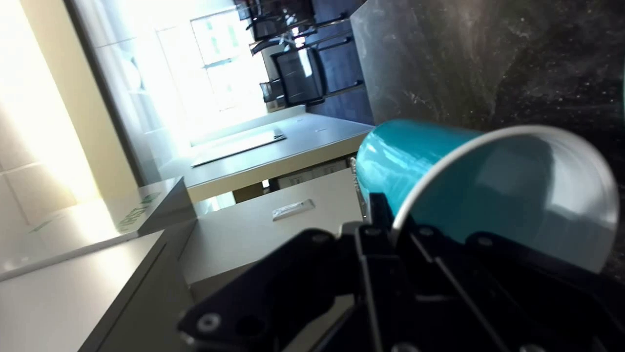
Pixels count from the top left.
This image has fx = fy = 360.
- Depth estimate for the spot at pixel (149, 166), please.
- Roughly 3.46 metres.
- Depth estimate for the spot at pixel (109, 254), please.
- Roughly 0.64 metres.
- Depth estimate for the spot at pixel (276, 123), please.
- Roughly 4.98 metres.
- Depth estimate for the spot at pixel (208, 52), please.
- Roughly 4.93 metres.
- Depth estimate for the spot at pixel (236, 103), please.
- Roughly 5.22 metres.
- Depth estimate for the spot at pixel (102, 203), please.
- Roughly 1.09 metres.
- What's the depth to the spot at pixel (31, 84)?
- The camera is 2.67 metres from the spot at pixel (31, 84).
